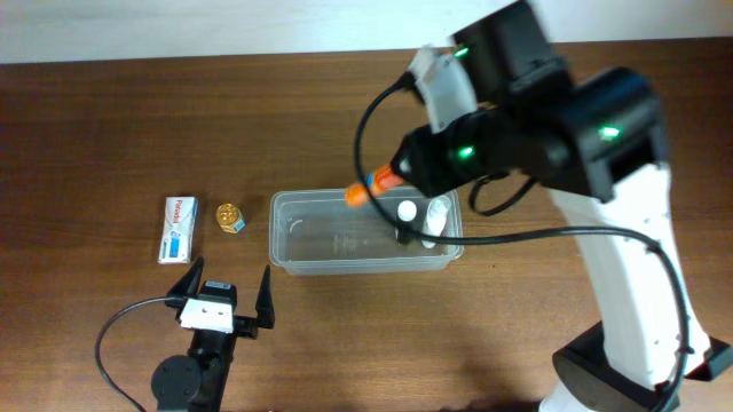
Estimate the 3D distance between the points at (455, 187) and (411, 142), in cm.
6.1
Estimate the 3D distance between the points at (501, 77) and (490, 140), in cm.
5.6
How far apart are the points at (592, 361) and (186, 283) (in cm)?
51.7
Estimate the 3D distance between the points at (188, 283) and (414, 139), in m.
0.414
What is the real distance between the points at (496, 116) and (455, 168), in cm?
7.1
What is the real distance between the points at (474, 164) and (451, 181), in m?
0.038
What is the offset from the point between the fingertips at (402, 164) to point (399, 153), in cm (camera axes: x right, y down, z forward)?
-0.6, -0.8, -3.3
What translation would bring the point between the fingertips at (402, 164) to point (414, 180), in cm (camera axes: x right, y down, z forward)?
0.9, 2.0, -4.7
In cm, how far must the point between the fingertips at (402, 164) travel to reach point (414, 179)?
5.2
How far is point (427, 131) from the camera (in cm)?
48.7
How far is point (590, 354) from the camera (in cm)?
47.4
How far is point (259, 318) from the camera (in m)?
0.717
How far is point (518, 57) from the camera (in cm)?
38.4
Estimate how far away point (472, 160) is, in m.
0.464
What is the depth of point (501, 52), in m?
0.385
